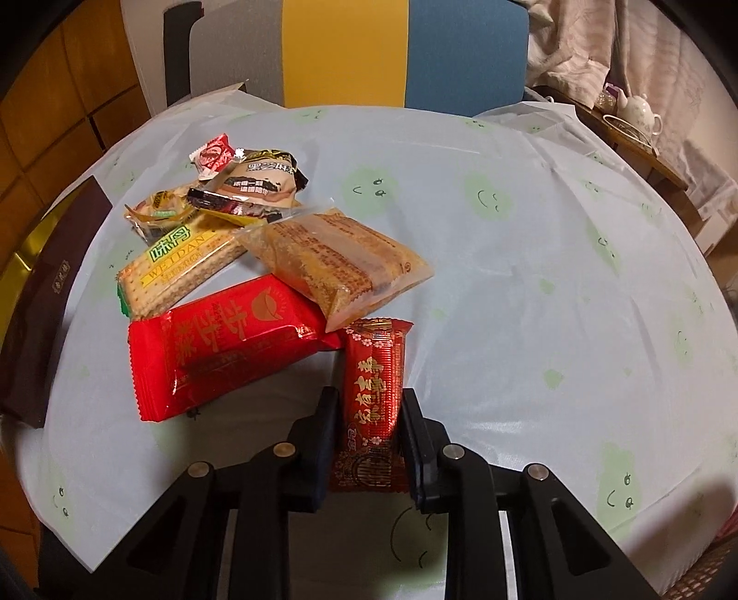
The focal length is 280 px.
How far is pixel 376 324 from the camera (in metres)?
0.125

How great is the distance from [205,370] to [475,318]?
13.8cm

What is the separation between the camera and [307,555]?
0.286 ft

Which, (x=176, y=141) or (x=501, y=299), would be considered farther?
(x=176, y=141)

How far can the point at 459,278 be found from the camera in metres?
0.158

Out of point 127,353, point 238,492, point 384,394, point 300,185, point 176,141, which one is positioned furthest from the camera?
point 176,141

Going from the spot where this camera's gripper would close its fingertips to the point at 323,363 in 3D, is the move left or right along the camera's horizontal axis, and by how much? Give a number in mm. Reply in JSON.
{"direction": "left", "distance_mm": 21}

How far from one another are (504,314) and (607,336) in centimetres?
8.6

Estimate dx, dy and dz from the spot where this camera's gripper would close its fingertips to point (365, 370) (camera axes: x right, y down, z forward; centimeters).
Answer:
(-0.1, -1.7, -1.7)

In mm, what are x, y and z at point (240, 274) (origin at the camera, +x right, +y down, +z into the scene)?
(-76, -29, 158)

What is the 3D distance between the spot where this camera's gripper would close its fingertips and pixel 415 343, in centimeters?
3.6

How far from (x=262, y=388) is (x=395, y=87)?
0.889 m

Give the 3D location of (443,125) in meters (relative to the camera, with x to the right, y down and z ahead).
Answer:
(0.094, -0.242, 0.276)

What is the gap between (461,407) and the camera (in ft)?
0.398

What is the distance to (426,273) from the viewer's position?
0.497 ft

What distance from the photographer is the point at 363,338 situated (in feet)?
0.389

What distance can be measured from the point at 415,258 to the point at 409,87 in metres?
0.815

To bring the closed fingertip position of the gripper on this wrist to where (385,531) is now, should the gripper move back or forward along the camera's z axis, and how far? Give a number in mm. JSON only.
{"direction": "back", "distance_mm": 36}

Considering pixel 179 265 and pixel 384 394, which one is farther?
pixel 179 265

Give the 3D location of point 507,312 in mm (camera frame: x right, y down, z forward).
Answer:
(80, -6, 147)

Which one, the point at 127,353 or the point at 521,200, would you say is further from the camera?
the point at 521,200

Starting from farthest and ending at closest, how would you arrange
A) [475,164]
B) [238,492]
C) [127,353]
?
1. [475,164]
2. [127,353]
3. [238,492]

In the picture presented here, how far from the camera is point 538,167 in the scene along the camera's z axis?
9.44 inches

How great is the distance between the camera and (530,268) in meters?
0.164

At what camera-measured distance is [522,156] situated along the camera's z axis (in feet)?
0.818

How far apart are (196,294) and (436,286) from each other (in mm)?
143

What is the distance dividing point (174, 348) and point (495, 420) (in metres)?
0.158
